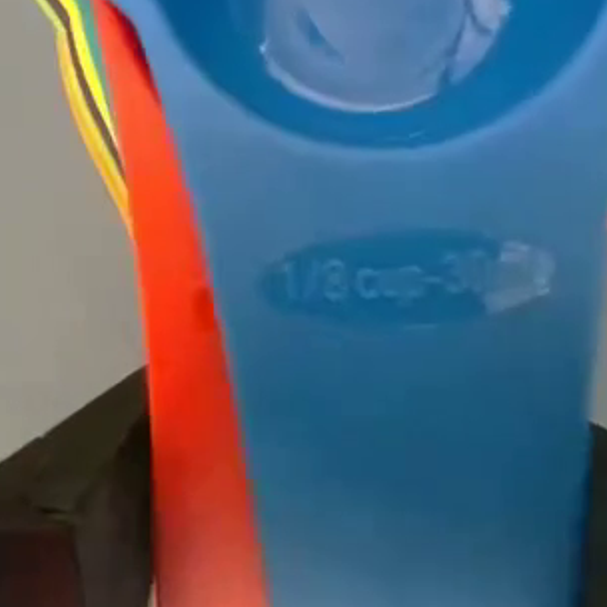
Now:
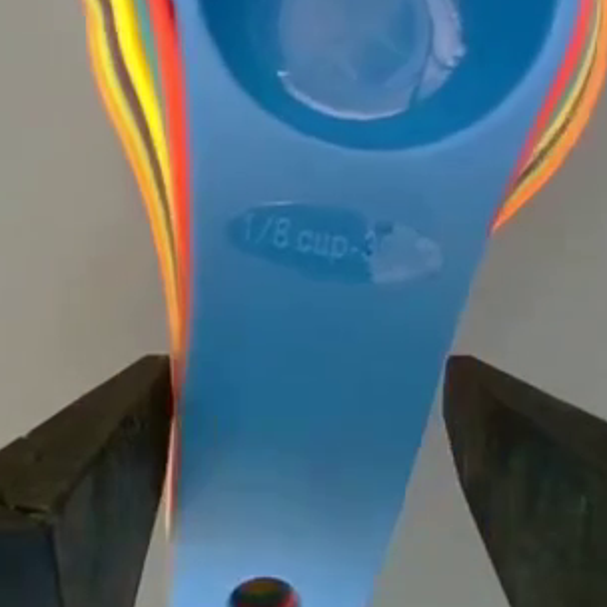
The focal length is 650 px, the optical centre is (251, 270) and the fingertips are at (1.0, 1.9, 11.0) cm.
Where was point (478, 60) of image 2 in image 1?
[530, 16]
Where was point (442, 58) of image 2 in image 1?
[482, 19]
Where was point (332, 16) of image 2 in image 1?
out of view
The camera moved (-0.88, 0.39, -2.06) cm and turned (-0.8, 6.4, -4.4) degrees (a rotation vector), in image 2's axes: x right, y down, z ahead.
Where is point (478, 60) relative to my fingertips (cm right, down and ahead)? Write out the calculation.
In image 1: (530, 16)
Lens distortion: small
With the camera's turn undone = (530, 16) rotated by (0.8, -6.4, 4.4) degrees = (467, 35)
Shift in y = 35 − 60 = -25 px
Pixels from centre = 35 − 270 = -235 px
Depth = (focal length × move down − pixels from centre × move ahead) ÷ shift = (650 × 0.39 − (-235) × (-2.06)) ÷ (-25) = (253.5 − 484.1) ÷ (-25) = -230.6 ÷ (-25) = 9.2 cm
Right of the camera = (x − centre x) × depth ÷ focal length = (478 − 251) × 9.2 ÷ 650 = 3.2 cm
Down from the camera = (y − centre y) × depth ÷ focal length = (60 − 270) × 9.2 ÷ 650 = -3.0 cm
From the fingertips = (right, down, depth) − fingertips = (3.2, -3.0, 9.2) − (1.0, 1.9, 11.0) = (2.2, -4.9, -1.8) cm
Would closing now pinch that exact spot? no
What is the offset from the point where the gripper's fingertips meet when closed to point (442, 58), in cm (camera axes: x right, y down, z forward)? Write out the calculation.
In image 1: (482, 19)
Lens distortion: small
With the camera's turn undone = (482, 19) rotated by (0.8, -6.4, 4.4) degrees = (422, 32)
Shift in y = 32 − 58 = -26 px
Pixels from centre = 32 − 270 = -238 px
Depth = (focal length × move down − pixels from centre × move ahead) ÷ shift = (650 × 0.39 − (-238) × (-2.06)) ÷ (-26) = (253.5 − 490.28) ÷ (-26) = -236.78 ÷ (-26) = 9.1 cm
Right of the camera = (x − centre x) × depth ÷ focal length = (442 − 251) × 9.1 ÷ 650 = 2.7 cm
Down from the camera = (y − centre y) × depth ÷ focal length = (58 − 270) × 9.1 ÷ 650 = -3.0 cm
From the fingertips = (right, down, depth) − fingertips = (2.7, -3.0, 9.1) − (1.0, 1.9, 11.0) = (1.7, -4.9, -1.9) cm
Would closing now pinch that exact spot? no
